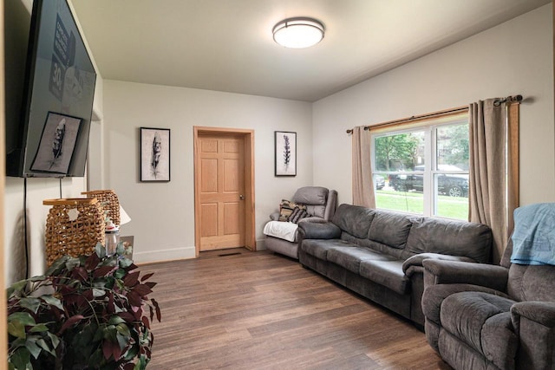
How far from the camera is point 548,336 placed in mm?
1500

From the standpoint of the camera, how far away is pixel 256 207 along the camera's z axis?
210 inches

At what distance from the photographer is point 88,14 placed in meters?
2.53

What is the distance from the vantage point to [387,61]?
12.0 ft

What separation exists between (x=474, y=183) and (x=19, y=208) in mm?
3380

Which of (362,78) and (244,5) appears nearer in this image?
(244,5)

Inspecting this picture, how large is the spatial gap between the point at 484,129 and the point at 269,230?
3289 millimetres

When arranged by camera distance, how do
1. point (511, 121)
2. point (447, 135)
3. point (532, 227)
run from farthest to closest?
1. point (447, 135)
2. point (511, 121)
3. point (532, 227)

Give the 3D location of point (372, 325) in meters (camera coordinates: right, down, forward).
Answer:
(0.84, 1.24, 2.67)

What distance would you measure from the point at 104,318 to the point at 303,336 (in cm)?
194

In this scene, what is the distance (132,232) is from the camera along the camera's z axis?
4.45 metres

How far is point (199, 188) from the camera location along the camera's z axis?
16.4 feet

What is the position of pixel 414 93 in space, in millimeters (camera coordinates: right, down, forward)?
(1638, -1102, 3609)

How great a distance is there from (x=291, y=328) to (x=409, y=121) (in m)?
2.72

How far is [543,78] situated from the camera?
2.45 m

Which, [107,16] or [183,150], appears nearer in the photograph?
[107,16]

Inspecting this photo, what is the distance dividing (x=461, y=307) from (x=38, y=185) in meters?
2.48

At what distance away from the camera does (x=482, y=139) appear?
9.15 feet

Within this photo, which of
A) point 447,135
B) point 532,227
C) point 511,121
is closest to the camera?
point 532,227

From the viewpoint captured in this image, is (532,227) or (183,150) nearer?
(532,227)

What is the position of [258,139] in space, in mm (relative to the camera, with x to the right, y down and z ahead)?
(-329, -811, 5312)

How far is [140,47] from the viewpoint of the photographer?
126 inches

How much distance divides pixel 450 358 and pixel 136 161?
435 centimetres
